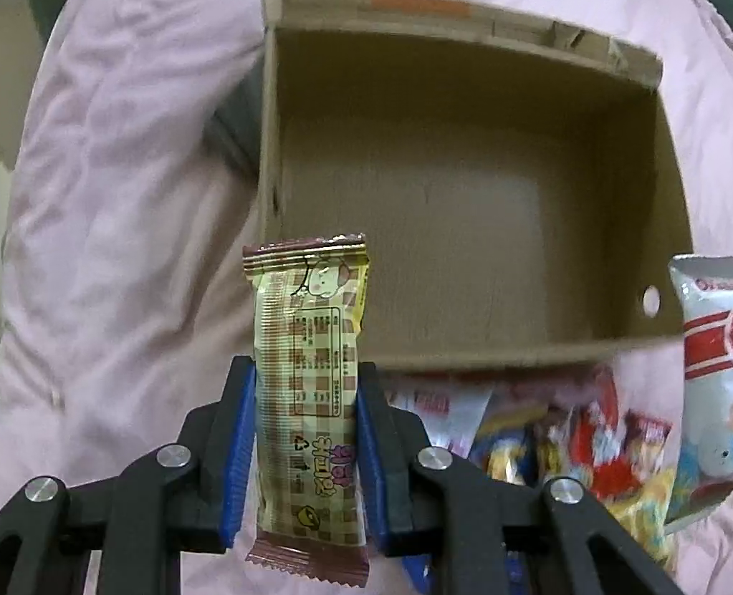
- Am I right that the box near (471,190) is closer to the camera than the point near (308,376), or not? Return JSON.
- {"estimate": false}
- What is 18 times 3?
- 18 times 3 is 54.
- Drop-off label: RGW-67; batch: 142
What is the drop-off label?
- The drop-off label is RGW-67.
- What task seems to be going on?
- Packing snacks into a box
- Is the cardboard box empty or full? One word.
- Empty
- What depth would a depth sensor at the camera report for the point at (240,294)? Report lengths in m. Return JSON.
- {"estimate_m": 0.289}
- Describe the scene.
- A gripper with blue-lined fingers holds a long wrapped snack with a yellow and brown wrapper. Behind it, a cardboard box rests on pale pink fabric, with a pile of colorful snack packages beside it.
